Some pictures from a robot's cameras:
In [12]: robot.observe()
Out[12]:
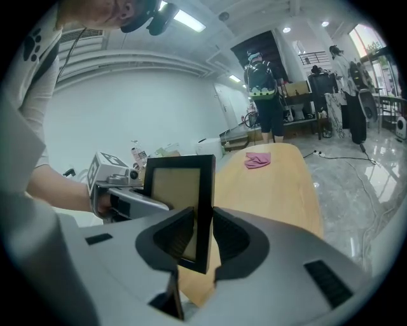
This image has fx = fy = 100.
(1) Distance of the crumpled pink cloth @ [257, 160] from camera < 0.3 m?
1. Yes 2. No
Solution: 2.
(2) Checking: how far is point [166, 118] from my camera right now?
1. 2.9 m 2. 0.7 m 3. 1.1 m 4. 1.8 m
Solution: 4.
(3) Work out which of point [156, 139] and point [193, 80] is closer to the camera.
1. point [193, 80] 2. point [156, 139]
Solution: 2.
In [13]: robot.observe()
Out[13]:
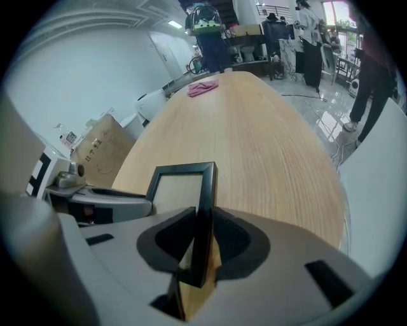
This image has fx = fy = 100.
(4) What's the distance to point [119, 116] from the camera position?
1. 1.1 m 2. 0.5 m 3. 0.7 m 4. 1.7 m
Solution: 1.
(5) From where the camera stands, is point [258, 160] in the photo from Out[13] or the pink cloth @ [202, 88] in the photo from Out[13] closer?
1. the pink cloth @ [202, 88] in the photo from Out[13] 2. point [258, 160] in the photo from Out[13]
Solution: 2.
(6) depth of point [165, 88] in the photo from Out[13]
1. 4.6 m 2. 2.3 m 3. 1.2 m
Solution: 2.
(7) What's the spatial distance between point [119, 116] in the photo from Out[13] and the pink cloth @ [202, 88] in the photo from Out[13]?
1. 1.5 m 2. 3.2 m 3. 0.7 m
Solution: 1.
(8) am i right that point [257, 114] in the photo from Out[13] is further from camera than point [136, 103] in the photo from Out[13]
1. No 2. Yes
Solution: 1.
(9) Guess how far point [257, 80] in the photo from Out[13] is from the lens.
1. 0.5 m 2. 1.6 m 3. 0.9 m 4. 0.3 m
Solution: 4.
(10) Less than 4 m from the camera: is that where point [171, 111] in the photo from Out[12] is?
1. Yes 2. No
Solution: 1.
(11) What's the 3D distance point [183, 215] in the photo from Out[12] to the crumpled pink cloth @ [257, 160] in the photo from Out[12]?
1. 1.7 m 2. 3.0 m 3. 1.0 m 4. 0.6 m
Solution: 4.
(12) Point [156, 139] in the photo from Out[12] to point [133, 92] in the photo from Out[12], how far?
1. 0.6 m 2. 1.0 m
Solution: 2.
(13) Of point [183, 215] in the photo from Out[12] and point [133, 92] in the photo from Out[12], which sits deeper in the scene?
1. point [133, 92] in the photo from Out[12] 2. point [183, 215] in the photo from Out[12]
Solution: 1.
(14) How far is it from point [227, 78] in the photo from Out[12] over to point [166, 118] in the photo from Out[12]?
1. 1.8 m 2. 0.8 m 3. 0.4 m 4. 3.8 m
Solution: 4.
